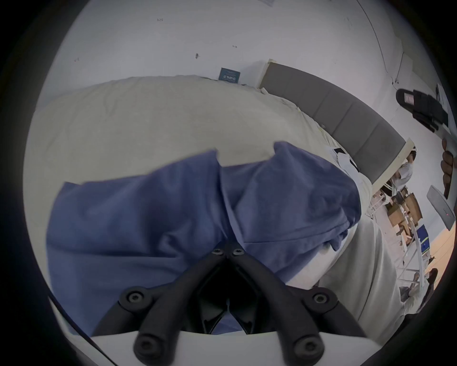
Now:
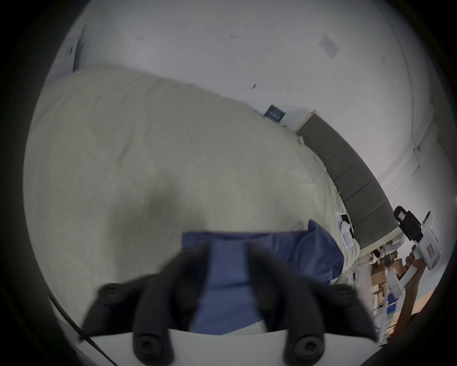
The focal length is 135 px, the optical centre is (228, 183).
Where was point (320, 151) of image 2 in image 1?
[287, 94]
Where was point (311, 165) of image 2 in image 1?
[279, 106]
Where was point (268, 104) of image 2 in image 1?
[218, 69]
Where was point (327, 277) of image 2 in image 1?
[340, 224]
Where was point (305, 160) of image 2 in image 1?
[270, 103]
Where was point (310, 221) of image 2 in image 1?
[276, 143]
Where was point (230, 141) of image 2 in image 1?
[156, 99]
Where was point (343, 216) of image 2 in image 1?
[336, 150]
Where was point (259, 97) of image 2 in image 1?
[206, 64]
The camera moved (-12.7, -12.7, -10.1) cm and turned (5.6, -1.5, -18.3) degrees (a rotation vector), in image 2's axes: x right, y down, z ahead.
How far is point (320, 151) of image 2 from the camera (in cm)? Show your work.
Match in image 1: (287, 94)
Lens distortion: too large to triangulate
Depth by eye ≈ 88.1 cm
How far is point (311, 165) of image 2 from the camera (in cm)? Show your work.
Match in image 1: (279, 106)
Lens distortion: too large to triangulate
Depth by eye ≈ 73.0 cm
